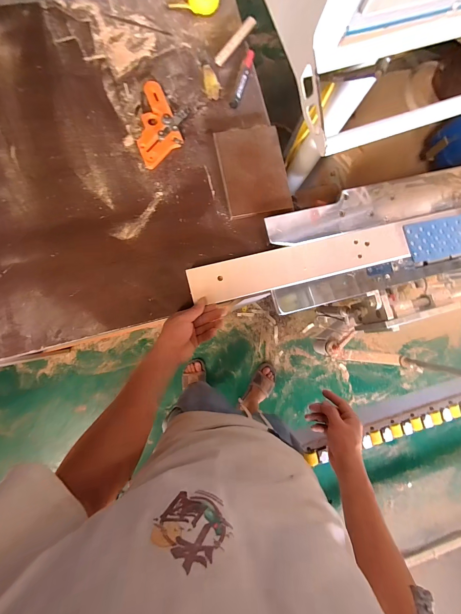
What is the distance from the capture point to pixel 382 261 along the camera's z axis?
610mm

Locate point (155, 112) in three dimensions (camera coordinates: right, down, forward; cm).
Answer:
(-16.1, -42.0, 59.9)

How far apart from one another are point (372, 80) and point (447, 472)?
1.908 meters

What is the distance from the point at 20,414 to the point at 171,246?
1283 mm

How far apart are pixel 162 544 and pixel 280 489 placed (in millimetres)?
159

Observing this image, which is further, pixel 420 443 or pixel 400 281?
pixel 420 443

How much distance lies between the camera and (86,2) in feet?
2.003

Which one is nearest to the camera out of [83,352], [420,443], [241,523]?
[241,523]

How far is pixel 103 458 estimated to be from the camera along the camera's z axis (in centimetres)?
40.1

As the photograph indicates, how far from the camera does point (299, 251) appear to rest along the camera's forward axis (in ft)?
1.933

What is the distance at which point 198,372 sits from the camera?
4.498ft

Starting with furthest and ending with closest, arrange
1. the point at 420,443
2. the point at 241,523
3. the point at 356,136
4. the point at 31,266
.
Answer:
1. the point at 420,443
2. the point at 31,266
3. the point at 356,136
4. the point at 241,523

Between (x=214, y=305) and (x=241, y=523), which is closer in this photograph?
(x=241, y=523)

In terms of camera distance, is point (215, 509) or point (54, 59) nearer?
point (215, 509)

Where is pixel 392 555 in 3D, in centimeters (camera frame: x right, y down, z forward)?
(23.7, 36.5, 40.8)

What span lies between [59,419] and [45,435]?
8.9cm

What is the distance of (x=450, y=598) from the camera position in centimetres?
163.5

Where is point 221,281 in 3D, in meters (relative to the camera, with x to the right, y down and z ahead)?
(-0.018, -0.051, 0.568)

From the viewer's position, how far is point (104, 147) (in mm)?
589

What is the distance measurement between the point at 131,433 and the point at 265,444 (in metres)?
0.212

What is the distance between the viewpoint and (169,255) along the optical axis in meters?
0.590

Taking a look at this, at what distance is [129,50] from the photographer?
23.96 inches

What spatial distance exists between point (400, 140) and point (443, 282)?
528 millimetres
